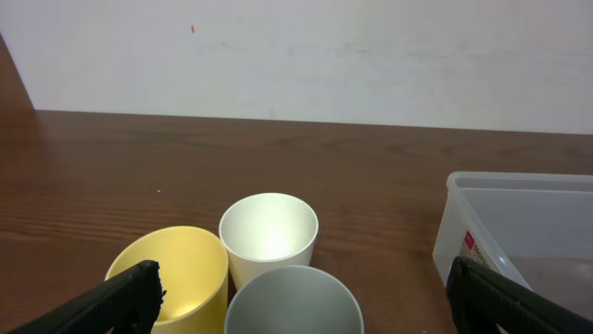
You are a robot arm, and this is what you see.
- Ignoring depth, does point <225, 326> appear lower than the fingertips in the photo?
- yes
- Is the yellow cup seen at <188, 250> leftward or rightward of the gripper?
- left
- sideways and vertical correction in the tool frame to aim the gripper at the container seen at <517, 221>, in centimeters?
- 22.3 centimeters to the right, 11.0 centimeters down
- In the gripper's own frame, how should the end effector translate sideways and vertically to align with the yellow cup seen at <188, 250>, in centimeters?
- 8.4 centimeters to the left, 8.6 centimeters down
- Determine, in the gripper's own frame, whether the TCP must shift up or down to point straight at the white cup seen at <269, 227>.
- down
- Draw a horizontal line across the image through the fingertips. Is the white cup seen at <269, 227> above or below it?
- above
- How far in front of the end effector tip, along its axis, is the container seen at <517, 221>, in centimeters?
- around 17.8 centimeters
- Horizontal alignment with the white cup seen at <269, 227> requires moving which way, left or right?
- left
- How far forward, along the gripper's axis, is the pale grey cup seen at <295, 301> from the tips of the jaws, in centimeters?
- around 7.5 centimeters
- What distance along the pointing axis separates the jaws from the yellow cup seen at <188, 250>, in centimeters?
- around 10.8 centimeters
